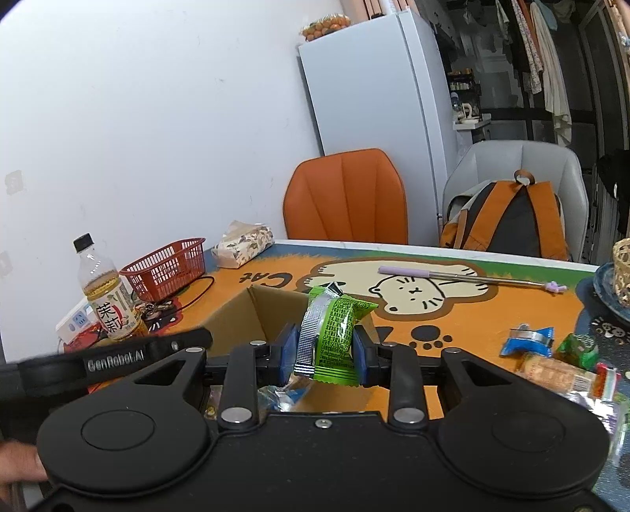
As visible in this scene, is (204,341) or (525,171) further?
(525,171)

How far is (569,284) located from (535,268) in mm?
71

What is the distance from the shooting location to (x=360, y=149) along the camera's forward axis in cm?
115.4

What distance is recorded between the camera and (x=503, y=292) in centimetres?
36.9

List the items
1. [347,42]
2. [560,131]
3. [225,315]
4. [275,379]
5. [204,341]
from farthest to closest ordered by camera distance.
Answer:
1. [560,131]
2. [347,42]
3. [225,315]
4. [204,341]
5. [275,379]

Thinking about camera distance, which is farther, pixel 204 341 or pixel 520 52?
pixel 520 52

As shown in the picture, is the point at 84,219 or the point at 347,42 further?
the point at 347,42

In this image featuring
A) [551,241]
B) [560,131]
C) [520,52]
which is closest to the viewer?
[551,241]

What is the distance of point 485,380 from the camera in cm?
7.3

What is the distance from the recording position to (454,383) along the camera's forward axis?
71 millimetres

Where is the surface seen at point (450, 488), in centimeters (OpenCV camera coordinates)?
(2.1, 3.8, 3.5)

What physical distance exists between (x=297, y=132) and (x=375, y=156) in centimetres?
35.1

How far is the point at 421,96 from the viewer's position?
0.921 metres

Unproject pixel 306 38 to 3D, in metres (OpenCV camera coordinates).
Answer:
(-0.070, -0.970, 1.021)

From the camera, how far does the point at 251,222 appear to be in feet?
3.407

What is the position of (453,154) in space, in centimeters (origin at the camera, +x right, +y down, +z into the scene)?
(55.4, -44.7, 111.5)

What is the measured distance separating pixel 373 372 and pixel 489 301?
34.2cm

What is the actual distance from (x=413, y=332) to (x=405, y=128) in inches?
35.85

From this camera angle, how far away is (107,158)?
611 mm

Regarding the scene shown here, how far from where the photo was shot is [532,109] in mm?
2111

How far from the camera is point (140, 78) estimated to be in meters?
0.630

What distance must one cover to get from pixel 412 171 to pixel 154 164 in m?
0.913

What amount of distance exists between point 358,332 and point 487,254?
1.478 feet
